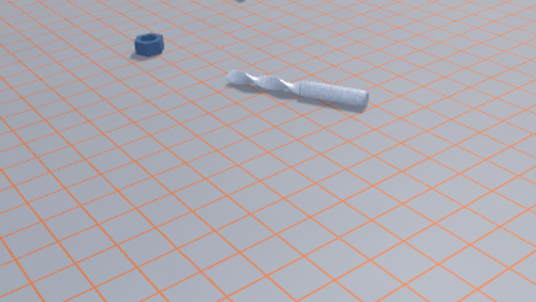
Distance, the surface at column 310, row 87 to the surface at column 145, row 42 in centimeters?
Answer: 12
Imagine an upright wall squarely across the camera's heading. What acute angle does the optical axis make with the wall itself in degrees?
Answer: 59
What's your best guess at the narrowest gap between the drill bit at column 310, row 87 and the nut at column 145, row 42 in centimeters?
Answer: 6
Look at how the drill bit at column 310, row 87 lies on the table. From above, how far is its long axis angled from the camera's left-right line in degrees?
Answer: 27
